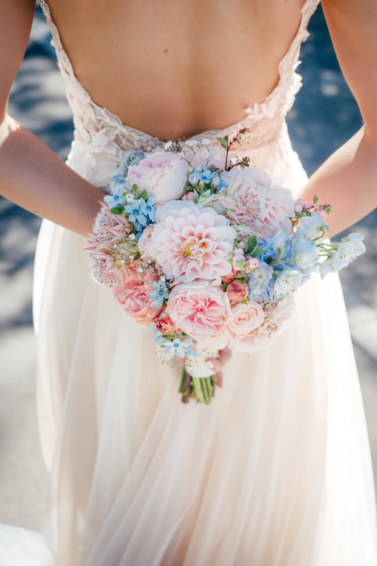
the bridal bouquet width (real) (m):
0.268
